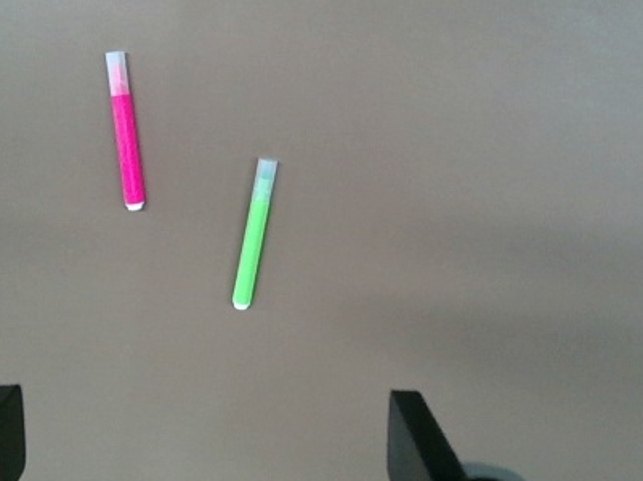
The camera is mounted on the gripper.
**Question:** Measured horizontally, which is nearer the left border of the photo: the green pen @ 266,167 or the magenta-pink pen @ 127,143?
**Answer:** the magenta-pink pen

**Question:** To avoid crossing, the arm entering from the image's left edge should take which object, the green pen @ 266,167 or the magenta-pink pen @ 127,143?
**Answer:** the magenta-pink pen

